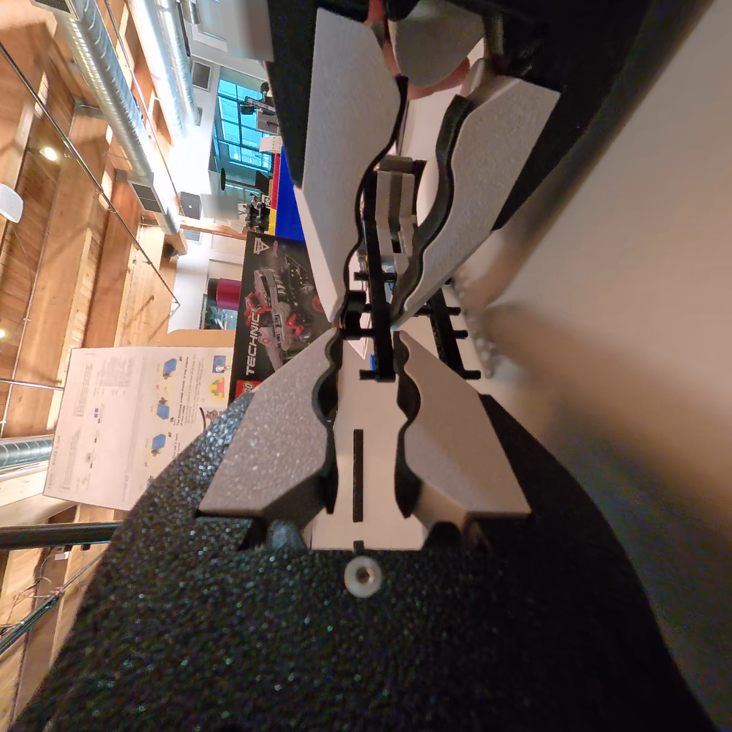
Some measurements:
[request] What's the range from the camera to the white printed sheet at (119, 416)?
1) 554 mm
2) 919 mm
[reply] 1
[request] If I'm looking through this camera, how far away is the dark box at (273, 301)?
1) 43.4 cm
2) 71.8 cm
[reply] 1
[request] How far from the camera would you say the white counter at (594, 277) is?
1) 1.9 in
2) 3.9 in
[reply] 2
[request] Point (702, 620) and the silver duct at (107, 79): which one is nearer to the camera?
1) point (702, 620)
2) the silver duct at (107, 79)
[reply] 1
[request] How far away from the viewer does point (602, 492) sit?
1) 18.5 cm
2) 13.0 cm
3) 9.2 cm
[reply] 3
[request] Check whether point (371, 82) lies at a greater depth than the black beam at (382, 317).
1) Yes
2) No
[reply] 2
